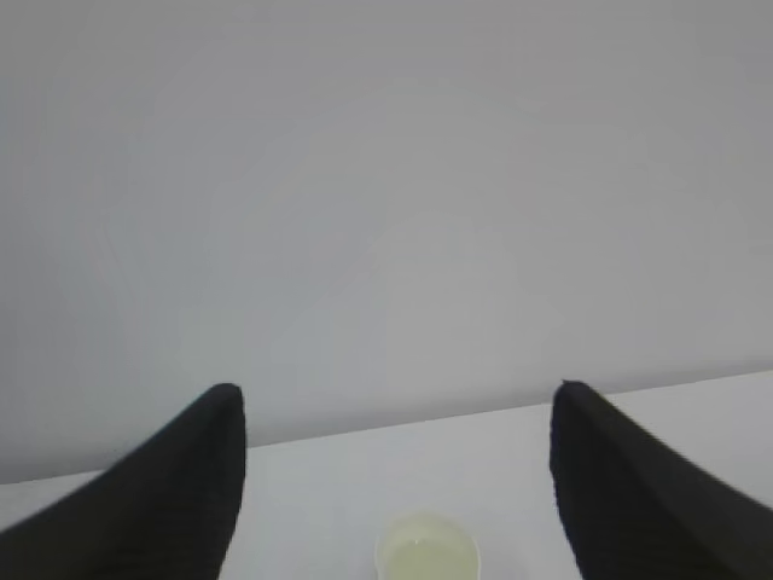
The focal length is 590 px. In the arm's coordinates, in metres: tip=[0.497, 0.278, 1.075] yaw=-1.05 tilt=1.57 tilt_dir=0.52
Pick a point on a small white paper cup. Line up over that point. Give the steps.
Small white paper cup: at (425, 558)
Spot straight below the gripper: below the image
Error right in the image ≈ 0.016 m
Error up in the image ≈ 0.197 m
Image right, in the arm's axes = (cos(yaw), sin(yaw)) = (cos(-1.05), sin(-1.05)) = (0.498, -0.867)
Image up, in the arm's axes = (-sin(yaw), cos(yaw)) = (0.867, 0.498)
Move = error right · image right + error up · image up = 0.016 · (0.498, -0.867) + 0.197 · (0.867, 0.498) = (0.179, 0.084) m
New position = tip + move = (0.497, 0.278) + (0.179, 0.084) = (0.676, 0.362) m
Distance to move = √(0.179² + 0.084²) = 0.198 m
Lined up to begin with (within 0.02 m)? 0.198 ≥ 0.02, so no
